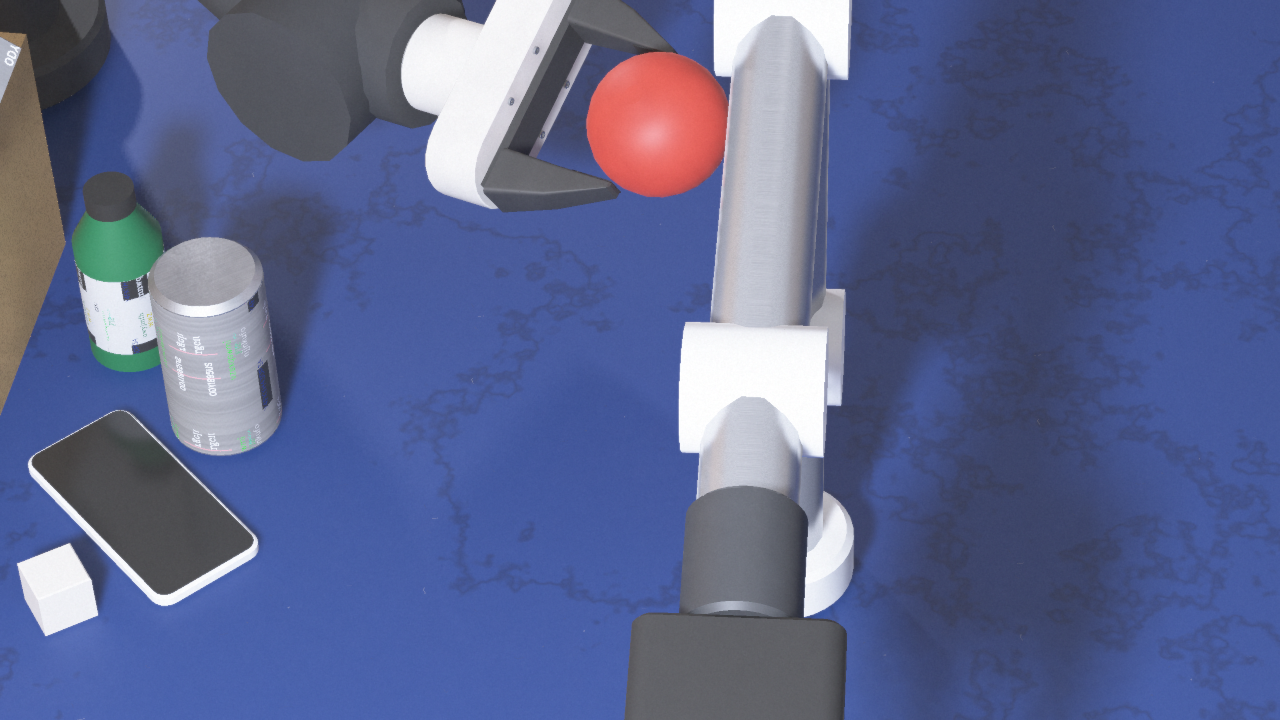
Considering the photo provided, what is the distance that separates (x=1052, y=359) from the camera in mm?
2260

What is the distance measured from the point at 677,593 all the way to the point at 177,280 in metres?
0.337

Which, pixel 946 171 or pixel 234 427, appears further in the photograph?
pixel 946 171

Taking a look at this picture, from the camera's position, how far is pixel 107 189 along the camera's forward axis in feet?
7.239

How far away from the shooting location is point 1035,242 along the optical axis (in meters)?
2.333

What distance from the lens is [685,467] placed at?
220.6 cm

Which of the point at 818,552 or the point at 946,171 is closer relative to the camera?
the point at 818,552

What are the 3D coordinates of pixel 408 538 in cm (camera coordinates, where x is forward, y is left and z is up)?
(217.2, 13.3, -10.3)

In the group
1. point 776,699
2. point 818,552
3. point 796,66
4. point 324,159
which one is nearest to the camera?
point 776,699

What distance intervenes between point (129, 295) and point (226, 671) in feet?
0.845

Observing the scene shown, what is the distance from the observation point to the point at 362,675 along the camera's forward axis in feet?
6.888

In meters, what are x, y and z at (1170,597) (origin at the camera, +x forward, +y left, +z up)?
(2.122, -0.299, -0.134)

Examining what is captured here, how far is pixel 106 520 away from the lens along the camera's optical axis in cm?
217.8

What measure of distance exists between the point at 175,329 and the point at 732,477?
1.706ft

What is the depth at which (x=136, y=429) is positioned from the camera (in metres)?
2.230

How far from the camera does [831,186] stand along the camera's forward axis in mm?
2376

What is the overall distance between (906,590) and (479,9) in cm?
58.5
